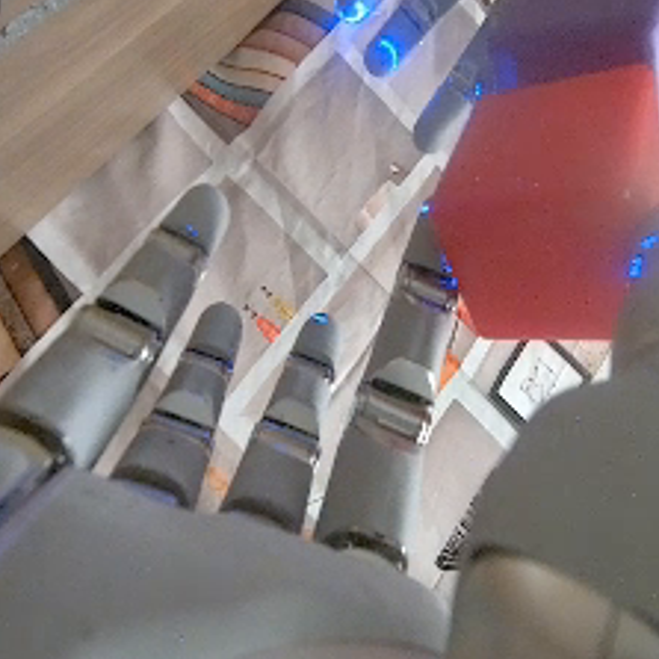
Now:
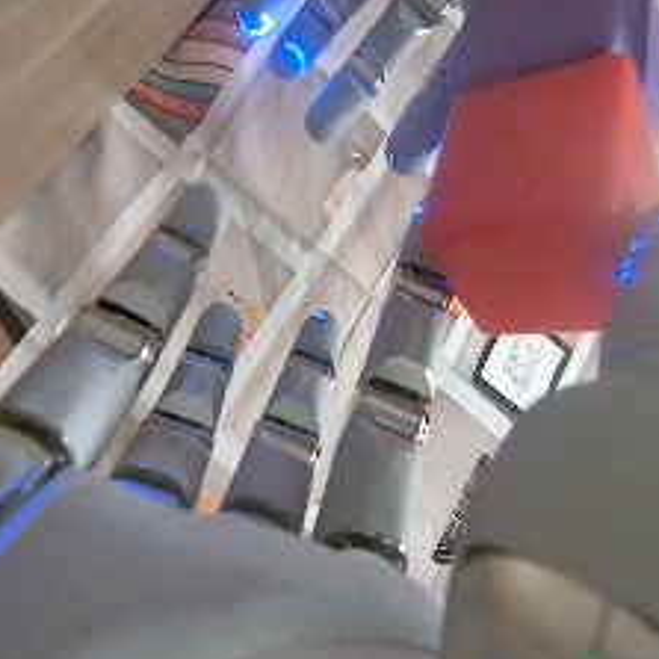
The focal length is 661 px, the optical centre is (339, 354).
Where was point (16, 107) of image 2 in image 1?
[83, 95]
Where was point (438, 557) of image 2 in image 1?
[442, 562]
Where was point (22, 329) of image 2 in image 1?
[67, 302]
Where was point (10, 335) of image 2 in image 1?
[57, 306]
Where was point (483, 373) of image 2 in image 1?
[499, 390]
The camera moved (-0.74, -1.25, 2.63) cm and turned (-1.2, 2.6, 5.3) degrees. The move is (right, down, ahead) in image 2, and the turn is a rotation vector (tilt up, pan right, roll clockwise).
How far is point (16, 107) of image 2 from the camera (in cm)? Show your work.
Match in image 1: (83, 95)
Lens distortion: small, but non-square pixels can throw off triangulation
Depth by eye ~ 41.5 cm
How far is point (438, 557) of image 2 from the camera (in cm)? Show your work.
Match in image 1: (442, 562)
Lens distortion: small, but non-square pixels can throw off triangulation
Depth by eye ~ 63.1 cm
